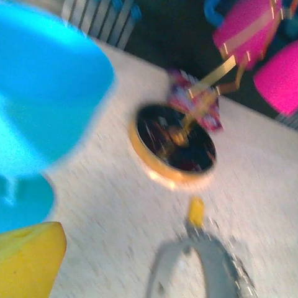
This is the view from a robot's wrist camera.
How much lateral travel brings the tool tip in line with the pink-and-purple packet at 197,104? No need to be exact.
Right 0.02 m.
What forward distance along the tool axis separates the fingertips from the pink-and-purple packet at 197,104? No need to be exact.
About 0.40 m.
